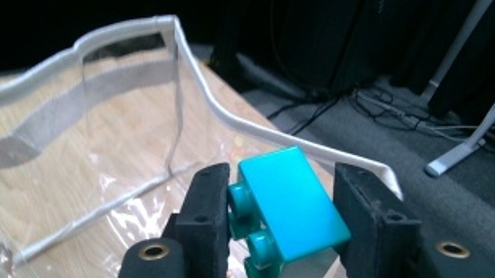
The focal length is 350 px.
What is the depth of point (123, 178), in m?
0.419
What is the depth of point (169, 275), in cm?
6.0
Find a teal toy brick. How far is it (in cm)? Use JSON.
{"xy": [287, 220], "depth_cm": 9.0}
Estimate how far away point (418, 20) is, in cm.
180.0
